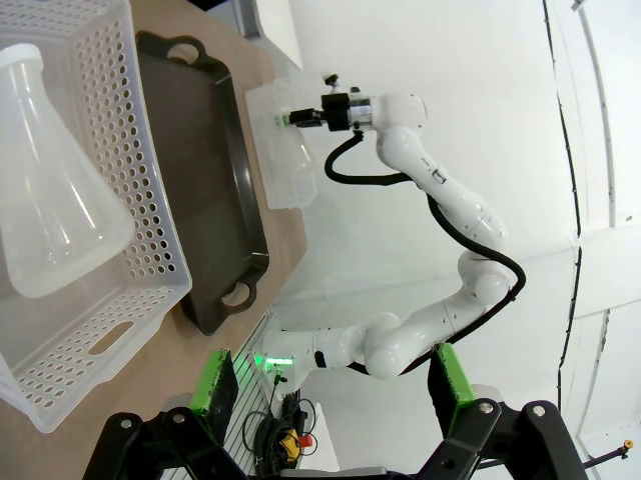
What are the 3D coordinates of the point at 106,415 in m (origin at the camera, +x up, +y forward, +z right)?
(-0.155, 0.264, -0.194)

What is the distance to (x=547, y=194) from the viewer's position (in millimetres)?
1548

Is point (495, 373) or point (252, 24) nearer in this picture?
point (252, 24)

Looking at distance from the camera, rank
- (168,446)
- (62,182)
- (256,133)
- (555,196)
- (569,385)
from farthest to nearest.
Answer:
1. (569,385)
2. (555,196)
3. (256,133)
4. (62,182)
5. (168,446)

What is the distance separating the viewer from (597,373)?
177.4cm

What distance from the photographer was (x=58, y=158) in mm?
189

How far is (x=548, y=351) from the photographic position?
1788 mm

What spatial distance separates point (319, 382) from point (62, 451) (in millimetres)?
2020

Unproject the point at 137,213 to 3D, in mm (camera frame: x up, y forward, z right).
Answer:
(29, 302, -166)

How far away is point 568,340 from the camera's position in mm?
1745

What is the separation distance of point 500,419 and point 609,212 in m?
2.049

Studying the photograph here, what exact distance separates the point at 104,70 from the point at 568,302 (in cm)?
217.5

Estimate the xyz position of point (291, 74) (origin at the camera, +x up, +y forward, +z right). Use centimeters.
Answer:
(81.4, 160.2, -13.6)

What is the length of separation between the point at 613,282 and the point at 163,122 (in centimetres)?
223.4

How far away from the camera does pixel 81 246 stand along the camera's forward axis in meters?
0.192

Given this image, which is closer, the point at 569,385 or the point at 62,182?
the point at 62,182

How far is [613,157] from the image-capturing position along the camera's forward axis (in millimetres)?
1400

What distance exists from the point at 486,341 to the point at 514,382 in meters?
0.399

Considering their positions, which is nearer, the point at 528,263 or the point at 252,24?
the point at 252,24

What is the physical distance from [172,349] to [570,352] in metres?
2.238

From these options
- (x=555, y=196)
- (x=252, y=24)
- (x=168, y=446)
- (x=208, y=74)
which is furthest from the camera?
(x=555, y=196)

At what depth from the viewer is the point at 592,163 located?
4.721ft

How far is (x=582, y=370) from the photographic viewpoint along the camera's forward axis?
1.789 m
